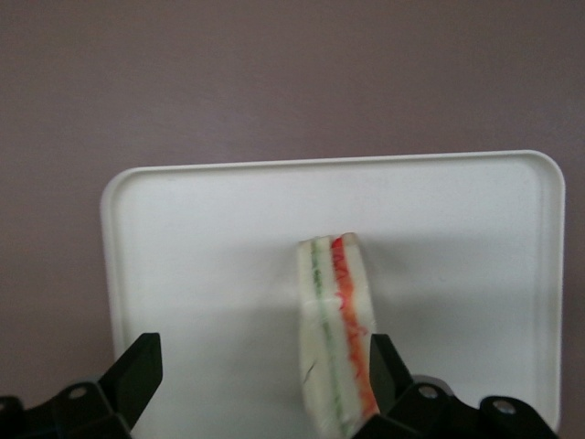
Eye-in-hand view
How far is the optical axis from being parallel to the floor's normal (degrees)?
4

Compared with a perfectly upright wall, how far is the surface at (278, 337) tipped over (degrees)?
90

